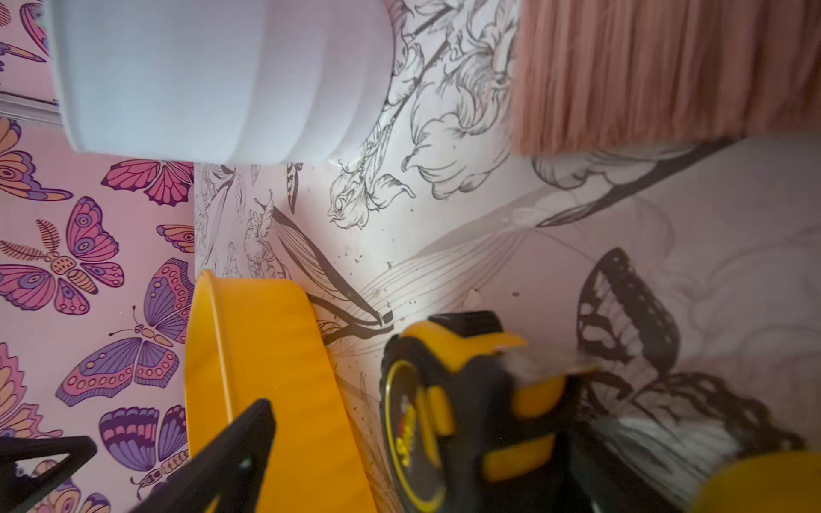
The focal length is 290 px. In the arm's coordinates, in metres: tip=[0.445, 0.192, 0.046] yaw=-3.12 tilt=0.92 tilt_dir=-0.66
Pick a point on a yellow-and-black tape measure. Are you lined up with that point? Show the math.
Yellow-and-black tape measure: at (444, 400)
Spot straight below the gripper: (405, 415)
Gap right in the picture ≈ 0.023 m
Gap up in the picture ≈ 0.014 m
Picture right, in the arm's axes = (cos(yaw), sin(yaw)) = (cos(-3.12), sin(-3.12)) = (-1.000, -0.022)
Picture up, in the arm's axes = (-sin(yaw), cos(yaw)) = (0.022, -1.000)
Move = gap right × picture right + gap up × picture up = 0.023 × (-1.000, -0.022) + 0.014 × (0.022, -1.000) = (-0.023, -0.015) m
Goal = tip + move = (0.445, 0.192) + (-0.023, -0.015) = (0.422, 0.177) m
Length of the move = √((-0.023)² + (-0.015)²) = 0.027 m
Lined up (within 0.02 m)? 0.027 ≥ 0.02, so no
